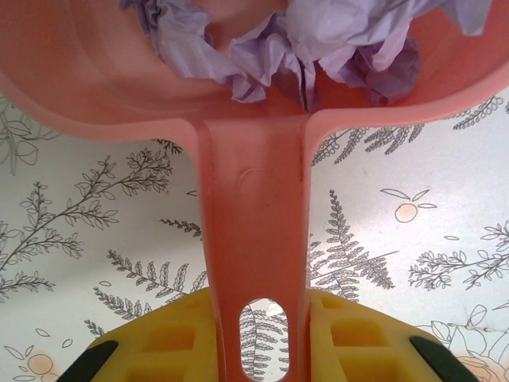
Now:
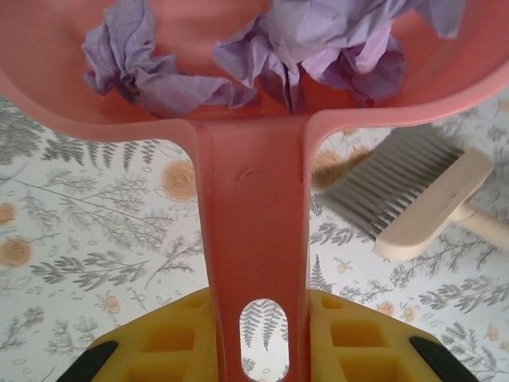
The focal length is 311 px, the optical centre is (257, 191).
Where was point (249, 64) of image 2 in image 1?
moved
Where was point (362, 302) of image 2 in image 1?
[472, 281]
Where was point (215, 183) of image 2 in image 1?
moved
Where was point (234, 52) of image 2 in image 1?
moved
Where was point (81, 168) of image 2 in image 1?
out of view
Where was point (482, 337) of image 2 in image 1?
out of view
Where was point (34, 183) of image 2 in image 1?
out of view
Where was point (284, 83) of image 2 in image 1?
moved
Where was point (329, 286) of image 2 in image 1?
[379, 260]
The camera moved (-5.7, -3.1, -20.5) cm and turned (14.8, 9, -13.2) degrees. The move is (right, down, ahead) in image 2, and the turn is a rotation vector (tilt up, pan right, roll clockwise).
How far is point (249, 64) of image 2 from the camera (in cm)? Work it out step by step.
In image 1: it moved, so can't triangulate
Estimated depth ≈ 9.7 cm
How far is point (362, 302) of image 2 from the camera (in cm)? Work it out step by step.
In image 1: (472, 281)
Lens distortion: small
With the camera's turn undone = (472, 281) rotated by (-14.8, -9, 13.2) degrees = (394, 409)
Disparity in y = 409 − 302 = 107 px
Pixels from centre = 409 − 191 = 218 px
Depth = (focal length × move down − pixels from centre × move ahead) / disparity = (311 × (-3.1) − 218 × (-20.5)) / 107 = (-964.1 − (-4469)) / 107 = 3504.9 / 107 = 32.8 cm
